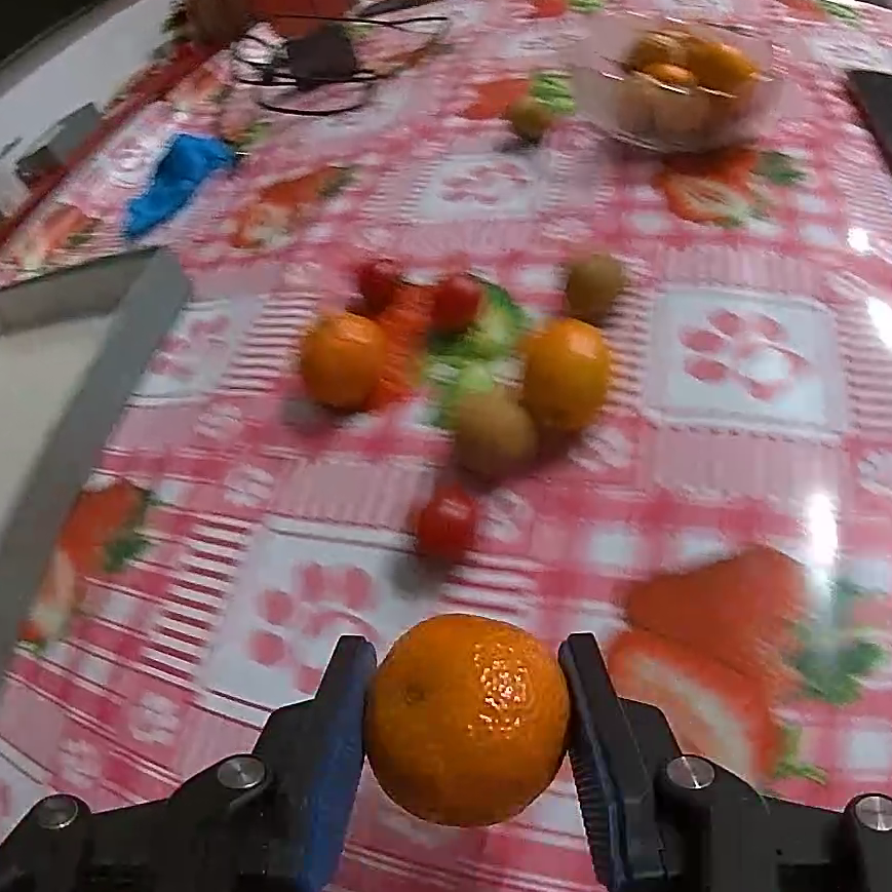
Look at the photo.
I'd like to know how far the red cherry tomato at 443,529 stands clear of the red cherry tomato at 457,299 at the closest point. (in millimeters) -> 81 mm.
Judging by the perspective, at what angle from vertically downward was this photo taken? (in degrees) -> 39°.
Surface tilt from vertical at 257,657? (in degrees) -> 90°.
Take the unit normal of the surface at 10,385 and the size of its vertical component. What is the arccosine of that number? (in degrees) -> 1°.
